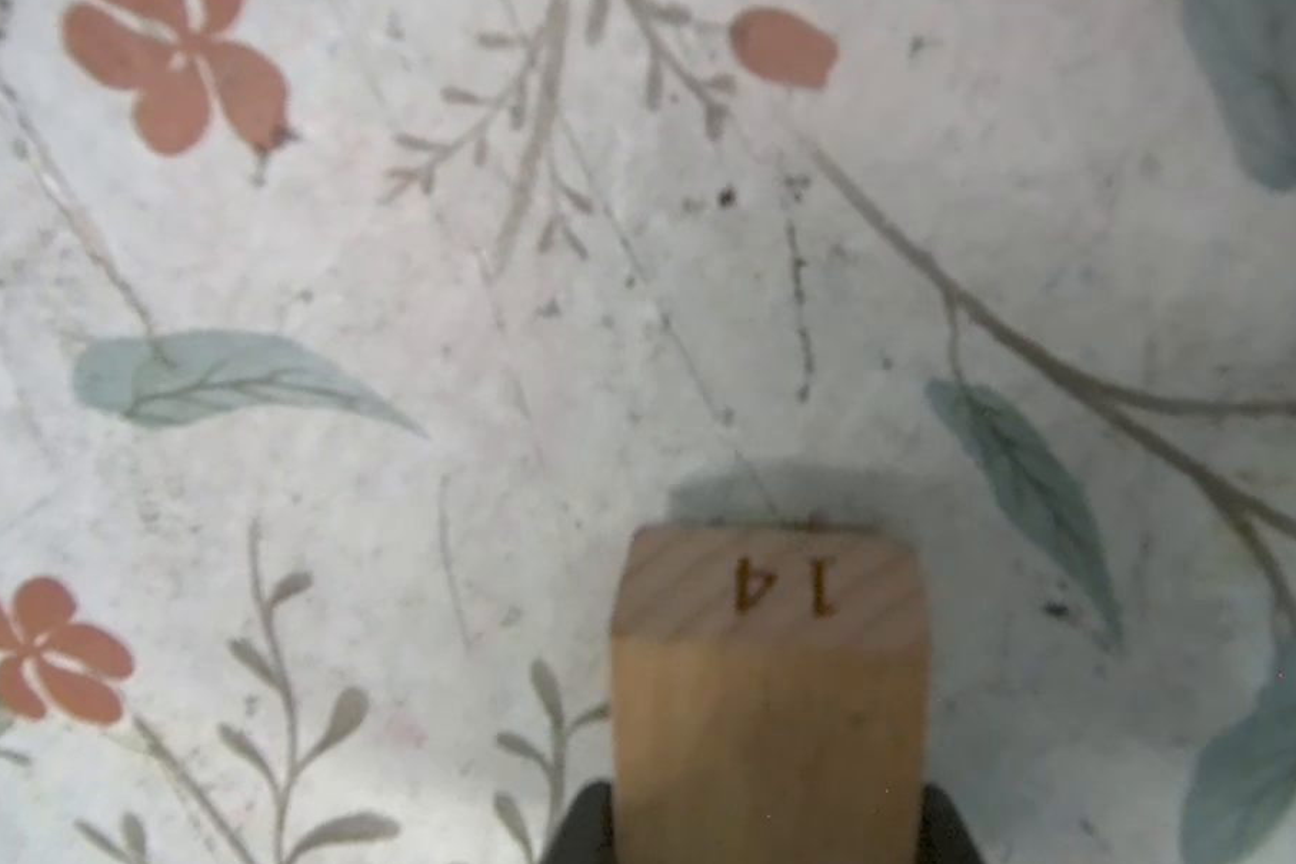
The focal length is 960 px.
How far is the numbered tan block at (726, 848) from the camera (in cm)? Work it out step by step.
Physical size ≈ 2.5 cm
Edge pixels: (617, 848), (915, 848)
Size in pixels = 915 - 617 = 298 px
Distance = focal length * physical size / size in pixels = 960 * 2.5 / 298 = 8.1 cm
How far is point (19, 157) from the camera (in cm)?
8.1
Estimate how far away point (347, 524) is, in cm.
9.2
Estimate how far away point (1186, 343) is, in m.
0.08
